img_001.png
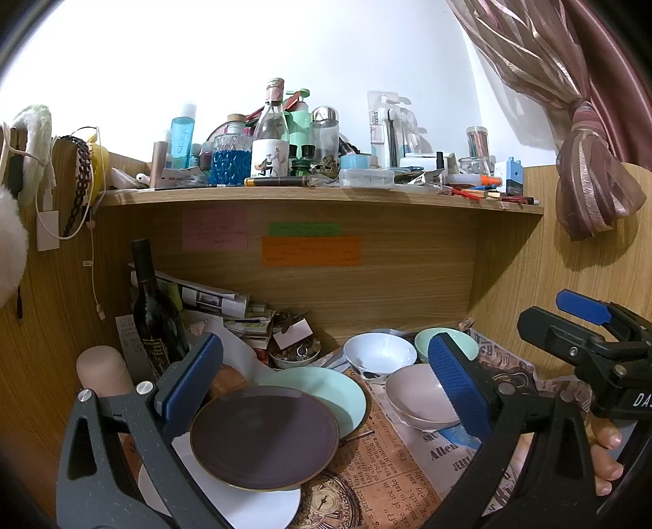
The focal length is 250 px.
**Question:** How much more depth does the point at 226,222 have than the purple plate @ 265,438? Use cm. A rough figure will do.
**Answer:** 21 centimeters.

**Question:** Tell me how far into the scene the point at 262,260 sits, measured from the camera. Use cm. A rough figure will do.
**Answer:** 51 centimeters.

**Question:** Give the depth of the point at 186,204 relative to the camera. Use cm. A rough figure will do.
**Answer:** 46 centimeters.

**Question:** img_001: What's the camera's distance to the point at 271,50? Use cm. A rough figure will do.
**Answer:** 41 centimeters.

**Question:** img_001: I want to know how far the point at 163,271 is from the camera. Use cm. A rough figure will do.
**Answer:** 47 centimeters.

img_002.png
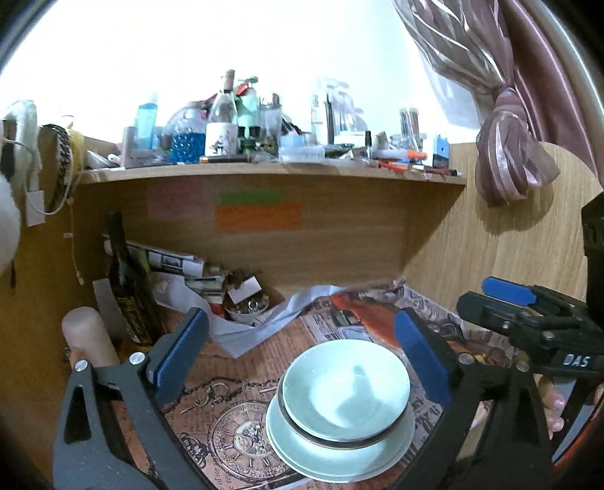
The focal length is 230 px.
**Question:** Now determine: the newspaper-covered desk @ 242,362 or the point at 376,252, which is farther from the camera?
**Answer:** The point at 376,252.

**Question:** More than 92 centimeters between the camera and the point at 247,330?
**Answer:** No.

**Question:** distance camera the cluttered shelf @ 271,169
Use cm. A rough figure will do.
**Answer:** 31 centimeters.

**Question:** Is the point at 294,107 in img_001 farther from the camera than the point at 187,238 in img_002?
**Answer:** No.

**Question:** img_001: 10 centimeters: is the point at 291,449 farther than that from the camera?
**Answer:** Yes.

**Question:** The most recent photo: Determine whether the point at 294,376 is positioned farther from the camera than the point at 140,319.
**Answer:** No.

